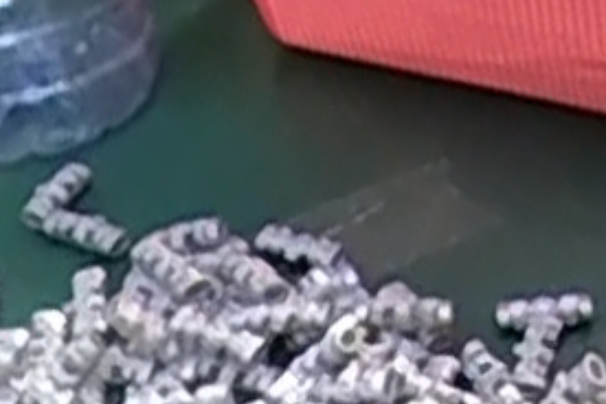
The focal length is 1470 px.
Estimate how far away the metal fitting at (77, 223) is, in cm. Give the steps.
Edges: (61, 165), (116, 260)
Physical size ≈ 3.7 cm
Apparent size = √((116 − 61)² + (260 − 165)²) = 110 px
Distance = focal length × physical size ÷ apparent size = 1470 × 3.7 ÷ 110 = 49.4 cm
